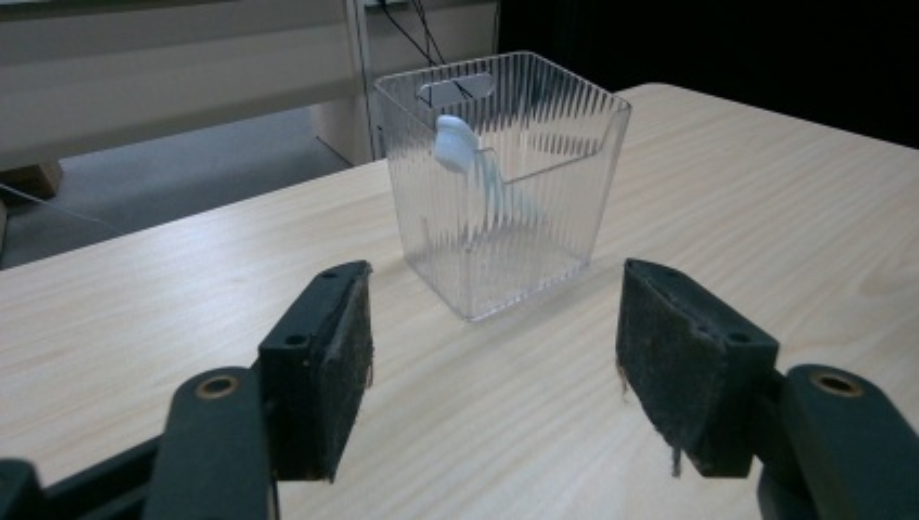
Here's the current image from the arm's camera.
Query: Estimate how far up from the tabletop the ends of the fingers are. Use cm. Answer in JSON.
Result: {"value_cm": 11.3}
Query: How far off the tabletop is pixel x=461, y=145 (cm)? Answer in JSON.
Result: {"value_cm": 11.6}
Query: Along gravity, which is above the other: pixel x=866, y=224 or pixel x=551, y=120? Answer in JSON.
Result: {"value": "pixel x=551, y=120"}
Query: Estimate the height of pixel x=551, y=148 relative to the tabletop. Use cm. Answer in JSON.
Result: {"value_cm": 6.5}
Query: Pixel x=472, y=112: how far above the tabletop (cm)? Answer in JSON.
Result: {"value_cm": 8.5}
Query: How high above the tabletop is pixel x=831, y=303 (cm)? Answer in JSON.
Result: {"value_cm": 0.0}
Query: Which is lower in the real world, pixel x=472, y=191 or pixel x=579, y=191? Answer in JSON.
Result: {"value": "pixel x=579, y=191"}
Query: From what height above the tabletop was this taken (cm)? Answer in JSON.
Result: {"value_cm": 18.7}
